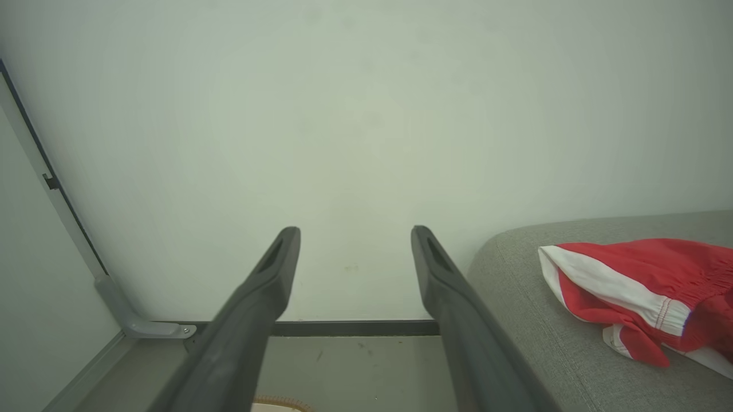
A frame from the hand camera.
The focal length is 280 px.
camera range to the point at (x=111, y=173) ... 586 mm
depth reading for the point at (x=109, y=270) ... 706 mm
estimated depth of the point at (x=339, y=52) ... 447 mm
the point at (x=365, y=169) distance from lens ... 529 mm
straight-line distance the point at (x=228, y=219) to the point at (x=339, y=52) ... 407 mm
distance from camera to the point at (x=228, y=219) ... 610 mm
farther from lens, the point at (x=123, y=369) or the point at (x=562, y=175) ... the point at (x=123, y=369)
